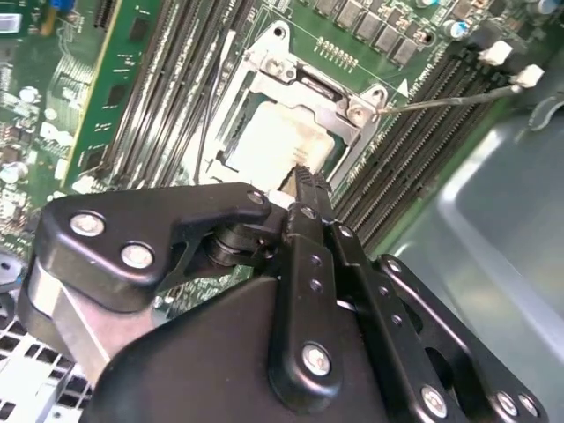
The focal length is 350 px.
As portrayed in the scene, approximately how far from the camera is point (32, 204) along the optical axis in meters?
0.198

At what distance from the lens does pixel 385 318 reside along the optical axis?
0.270ft

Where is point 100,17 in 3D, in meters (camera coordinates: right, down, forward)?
(-0.075, -0.081, 0.144)

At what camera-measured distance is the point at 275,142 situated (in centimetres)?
17.6

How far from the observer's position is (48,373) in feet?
0.763

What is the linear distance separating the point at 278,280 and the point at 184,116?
11.7 cm

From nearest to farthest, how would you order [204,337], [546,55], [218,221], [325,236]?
1. [204,337]
2. [218,221]
3. [325,236]
4. [546,55]

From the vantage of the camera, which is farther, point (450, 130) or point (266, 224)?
point (450, 130)

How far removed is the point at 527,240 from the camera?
14.3cm

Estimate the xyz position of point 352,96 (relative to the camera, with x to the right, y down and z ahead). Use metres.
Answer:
(0.035, -0.055, 0.169)

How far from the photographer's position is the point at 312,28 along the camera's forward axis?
6.19 inches

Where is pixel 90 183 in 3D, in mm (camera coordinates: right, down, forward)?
(-95, -13, 174)

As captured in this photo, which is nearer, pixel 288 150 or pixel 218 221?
pixel 218 221

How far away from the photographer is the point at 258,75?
0.162m

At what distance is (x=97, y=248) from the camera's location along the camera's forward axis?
6.5 cm

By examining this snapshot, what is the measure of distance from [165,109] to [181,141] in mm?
17

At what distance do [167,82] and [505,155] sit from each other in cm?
16.9

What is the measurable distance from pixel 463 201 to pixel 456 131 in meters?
0.037

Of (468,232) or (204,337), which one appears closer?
(204,337)

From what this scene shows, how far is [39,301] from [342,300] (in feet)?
0.243

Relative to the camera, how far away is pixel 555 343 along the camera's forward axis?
11.6cm

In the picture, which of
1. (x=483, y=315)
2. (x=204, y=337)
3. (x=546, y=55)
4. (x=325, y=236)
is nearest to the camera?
(x=204, y=337)

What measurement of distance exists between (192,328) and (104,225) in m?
0.028
